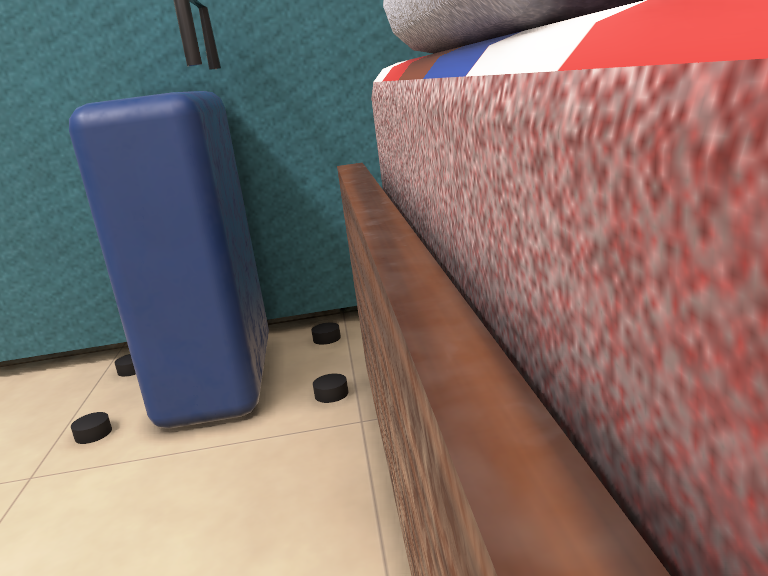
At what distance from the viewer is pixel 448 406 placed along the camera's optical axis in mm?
300

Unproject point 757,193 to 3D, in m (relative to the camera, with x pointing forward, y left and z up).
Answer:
(0.155, -0.092, 0.023)

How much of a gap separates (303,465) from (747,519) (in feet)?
3.094

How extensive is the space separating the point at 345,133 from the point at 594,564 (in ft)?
4.545

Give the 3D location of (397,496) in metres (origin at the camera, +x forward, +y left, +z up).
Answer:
(0.814, -0.017, -0.270)

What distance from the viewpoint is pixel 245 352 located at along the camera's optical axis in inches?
47.16

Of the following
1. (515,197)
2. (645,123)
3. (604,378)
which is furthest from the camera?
(515,197)

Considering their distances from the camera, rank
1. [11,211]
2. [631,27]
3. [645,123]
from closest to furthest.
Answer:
[645,123] → [631,27] → [11,211]

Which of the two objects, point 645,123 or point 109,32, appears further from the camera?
point 109,32

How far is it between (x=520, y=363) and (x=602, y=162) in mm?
183

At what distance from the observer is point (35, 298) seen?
1.529 m

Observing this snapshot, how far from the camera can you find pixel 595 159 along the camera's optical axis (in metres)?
0.243

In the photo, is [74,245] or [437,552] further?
[74,245]

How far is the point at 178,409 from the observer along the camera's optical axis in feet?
3.927

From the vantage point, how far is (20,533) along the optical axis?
38.63 inches

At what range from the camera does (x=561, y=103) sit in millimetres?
275

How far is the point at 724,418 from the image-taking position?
0.603 feet

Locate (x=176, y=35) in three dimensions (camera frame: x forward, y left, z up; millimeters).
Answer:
(1389, 459, 558)

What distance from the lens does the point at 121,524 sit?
0.971 metres

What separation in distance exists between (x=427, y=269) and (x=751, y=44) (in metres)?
0.356

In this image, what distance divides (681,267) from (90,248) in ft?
5.048

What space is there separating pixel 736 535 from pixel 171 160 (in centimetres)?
102.7

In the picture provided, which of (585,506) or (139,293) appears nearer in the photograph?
(585,506)
